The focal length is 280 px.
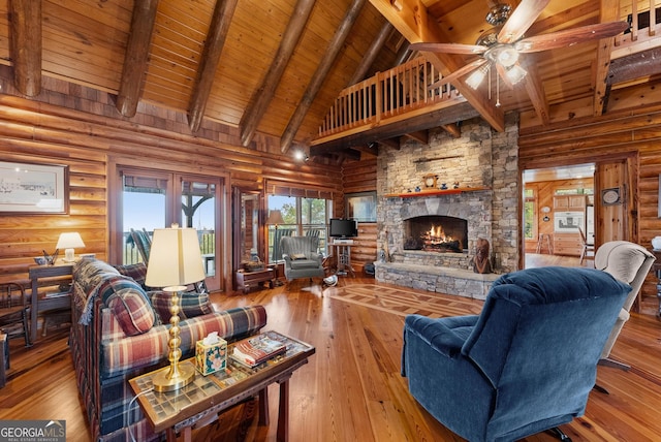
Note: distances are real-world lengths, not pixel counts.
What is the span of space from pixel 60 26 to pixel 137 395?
14.5ft

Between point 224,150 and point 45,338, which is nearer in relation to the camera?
point 45,338

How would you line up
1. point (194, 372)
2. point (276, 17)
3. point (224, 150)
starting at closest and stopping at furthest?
point (194, 372) < point (276, 17) < point (224, 150)

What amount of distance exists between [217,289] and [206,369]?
413 centimetres

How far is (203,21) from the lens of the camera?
387 cm

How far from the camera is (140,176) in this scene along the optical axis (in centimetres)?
439

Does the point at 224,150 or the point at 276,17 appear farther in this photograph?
the point at 224,150

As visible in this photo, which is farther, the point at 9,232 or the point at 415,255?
the point at 415,255

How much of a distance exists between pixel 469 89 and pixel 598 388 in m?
3.27

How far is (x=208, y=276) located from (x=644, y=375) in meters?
5.70

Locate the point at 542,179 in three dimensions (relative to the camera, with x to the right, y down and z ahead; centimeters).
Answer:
(662, -130, 862)

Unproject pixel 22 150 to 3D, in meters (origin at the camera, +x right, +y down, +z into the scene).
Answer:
(-3.75, -0.86, 3.37)

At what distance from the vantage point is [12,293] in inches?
129

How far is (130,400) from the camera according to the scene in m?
1.51

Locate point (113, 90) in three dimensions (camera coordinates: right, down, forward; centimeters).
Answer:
(-315, -189, 400)

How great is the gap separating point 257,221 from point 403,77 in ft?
12.5

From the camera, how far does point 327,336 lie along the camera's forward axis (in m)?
3.19

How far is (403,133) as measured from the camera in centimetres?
486

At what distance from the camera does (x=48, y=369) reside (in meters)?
2.49

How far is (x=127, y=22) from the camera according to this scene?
354 cm

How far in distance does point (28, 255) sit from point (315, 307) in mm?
3665

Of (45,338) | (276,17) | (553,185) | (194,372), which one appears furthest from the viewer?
(553,185)

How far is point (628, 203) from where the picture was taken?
403cm
